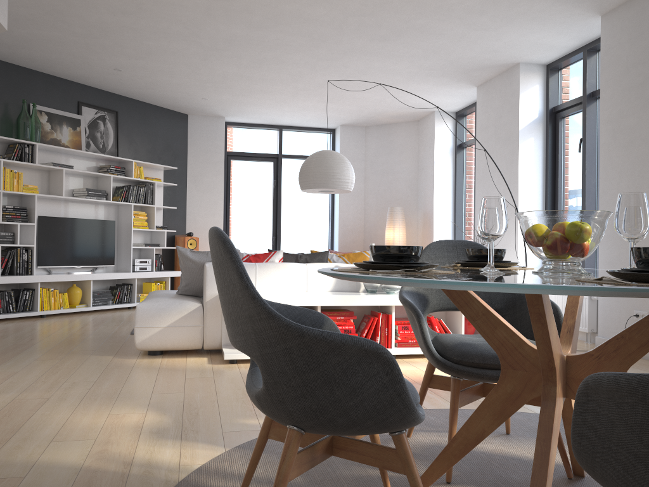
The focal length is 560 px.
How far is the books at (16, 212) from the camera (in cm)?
650.3
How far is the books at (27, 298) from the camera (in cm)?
655.5
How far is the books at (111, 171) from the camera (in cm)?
768.9
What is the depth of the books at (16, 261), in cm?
655.6
